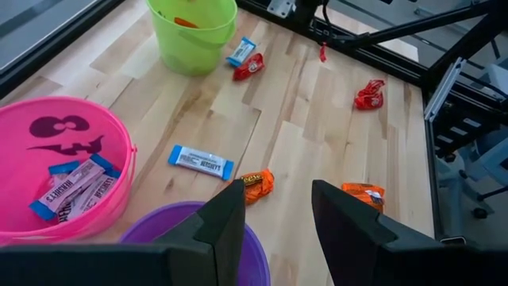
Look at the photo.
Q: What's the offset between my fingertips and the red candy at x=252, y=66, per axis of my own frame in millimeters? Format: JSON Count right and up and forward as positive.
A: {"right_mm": -19, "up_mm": 28, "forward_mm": 444}
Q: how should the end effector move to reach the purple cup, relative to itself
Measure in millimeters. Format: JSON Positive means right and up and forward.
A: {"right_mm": -99, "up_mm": -99, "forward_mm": 118}
